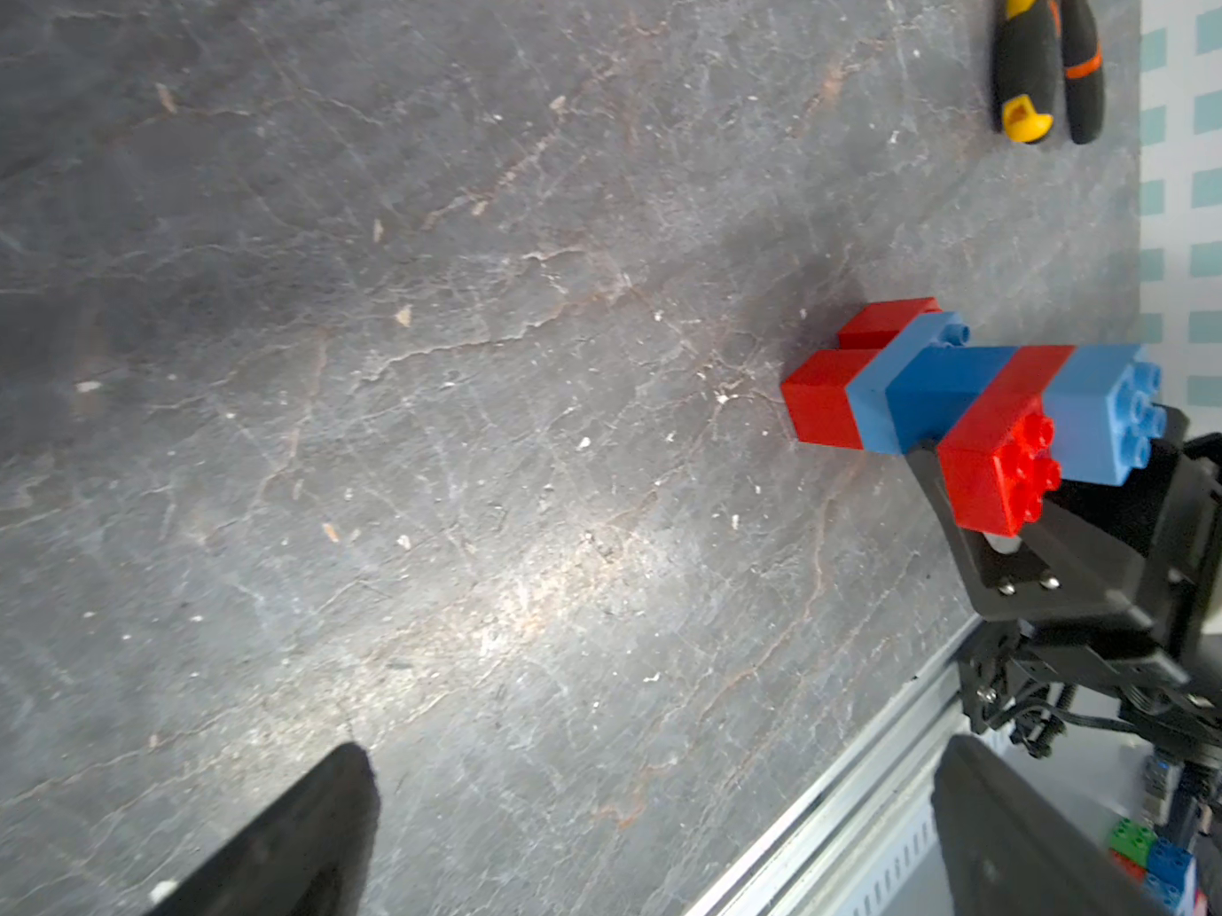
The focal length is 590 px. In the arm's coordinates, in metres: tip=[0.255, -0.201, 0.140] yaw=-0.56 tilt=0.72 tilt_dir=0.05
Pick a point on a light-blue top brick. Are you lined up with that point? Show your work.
Light-blue top brick: at (1101, 426)
Going straight down, the gripper lands at: (424, 582)
Offset right in the image ≈ 0.176 m
Offset up in the image ≈ 0.048 m
Image right, in the arm's axes = (cos(yaw), sin(yaw)) = (cos(-0.56), sin(-0.56)) = (0.847, -0.531)
Image up, in the arm's axes = (-sin(yaw), cos(yaw)) = (0.531, 0.847)
Move = offset right · image right + offset up · image up = 0.176 · (0.847, -0.531) + 0.048 · (0.531, 0.847) = (0.175, -0.053) m
Target = tip + move = (0.255, -0.201) + (0.175, -0.053) = (0.430, -0.254) m
Distance to move = √(0.175² + (-0.053)²) = 0.183 m
Lined up (within 0.02 m)? 0.183 ≥ 0.02, so no
